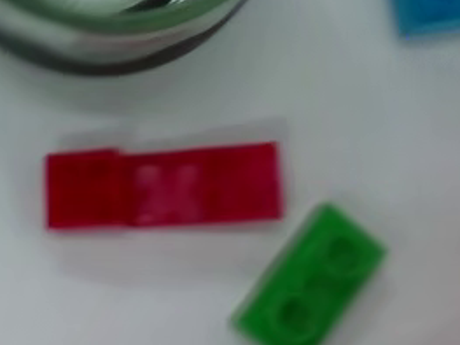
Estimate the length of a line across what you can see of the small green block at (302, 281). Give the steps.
True size ≈ 1.7 cm
Opposite edges: (276, 261), (343, 312)
Apparent size = √((343 - 276)² + (312 - 261)²) = 84 px
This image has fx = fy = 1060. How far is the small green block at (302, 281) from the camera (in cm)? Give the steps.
Depth = focal length × true size / apparent size = 1060 × 1.7 / 84 = 21.5 cm
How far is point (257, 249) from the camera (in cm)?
22.8
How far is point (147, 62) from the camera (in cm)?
21.8
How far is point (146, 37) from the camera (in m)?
0.19
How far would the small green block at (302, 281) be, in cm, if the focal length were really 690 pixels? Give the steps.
Depth = focal length × true size / apparent size = 690 × 1.7 / 84 = 14.0 cm
